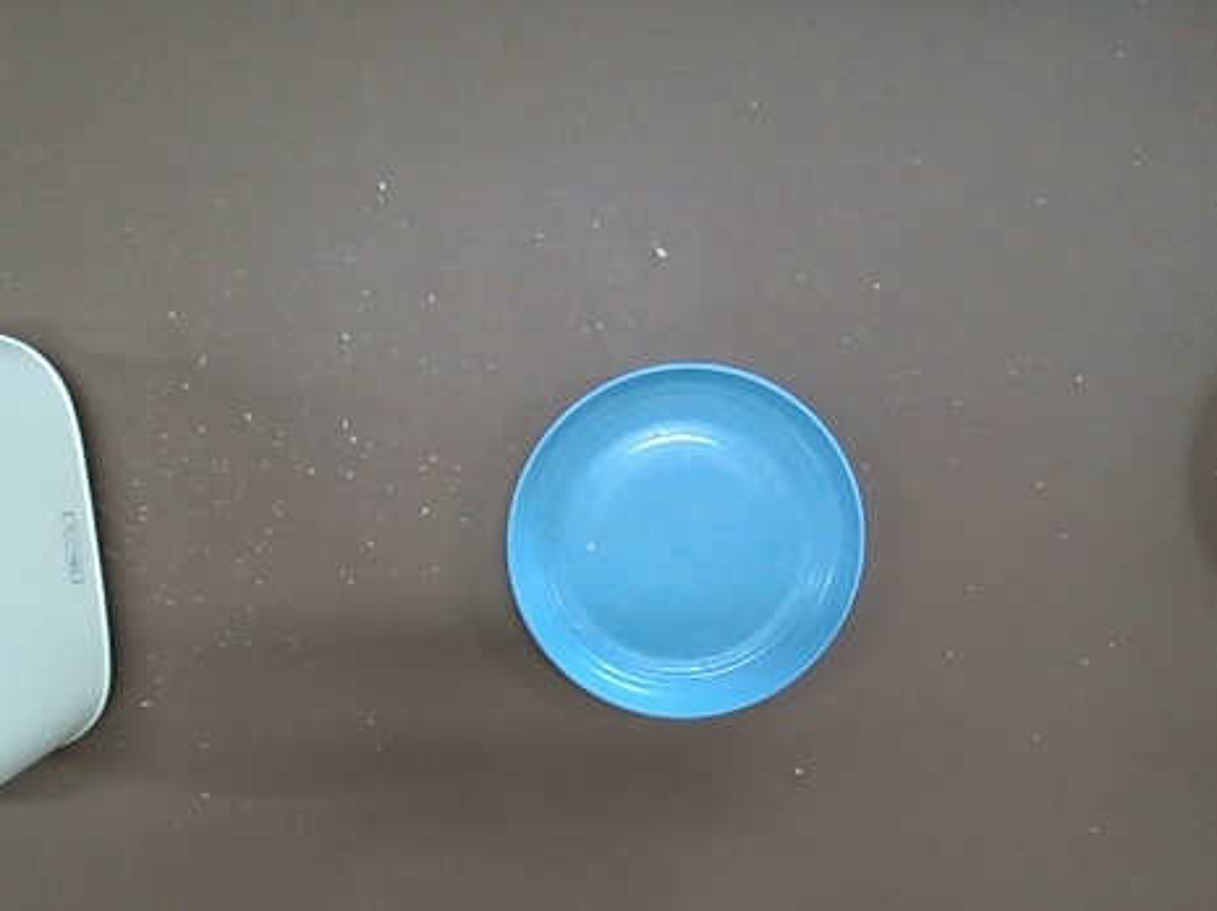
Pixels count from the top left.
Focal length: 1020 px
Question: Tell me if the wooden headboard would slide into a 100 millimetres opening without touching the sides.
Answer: no wooden headboard in view

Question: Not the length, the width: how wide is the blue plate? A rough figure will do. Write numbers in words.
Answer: one hundred ninety-eight millimetres

